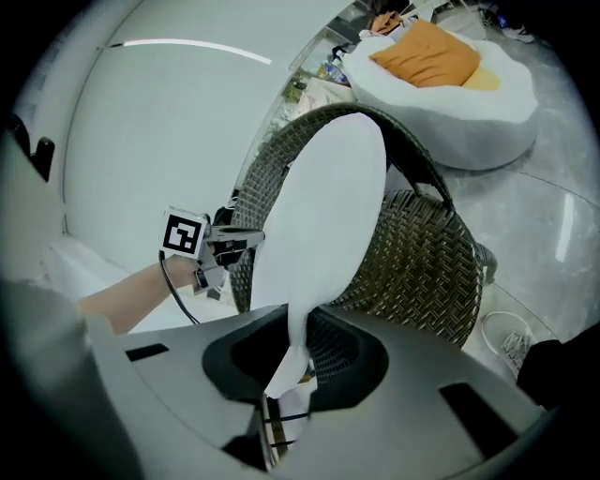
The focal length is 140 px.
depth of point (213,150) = 0.635 meters
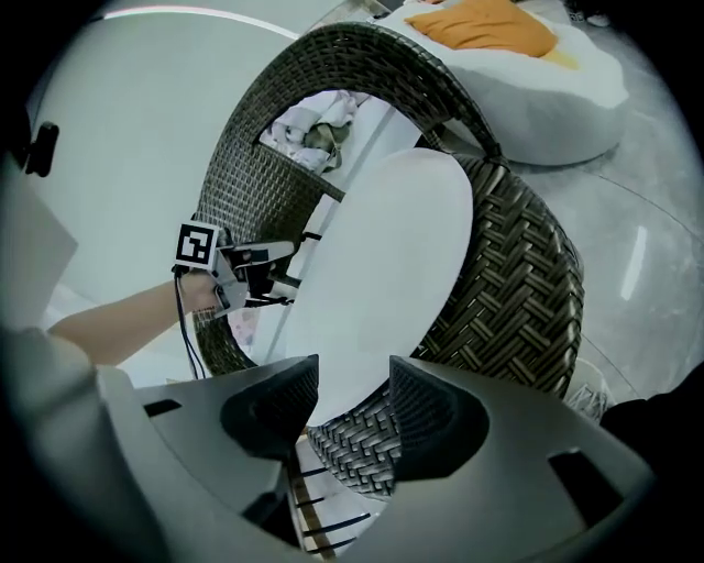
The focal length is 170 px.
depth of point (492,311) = 0.073 meters
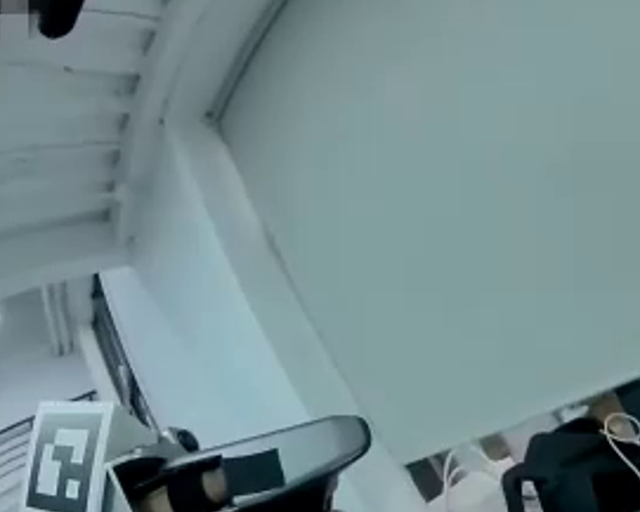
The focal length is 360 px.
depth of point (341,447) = 0.176 meters
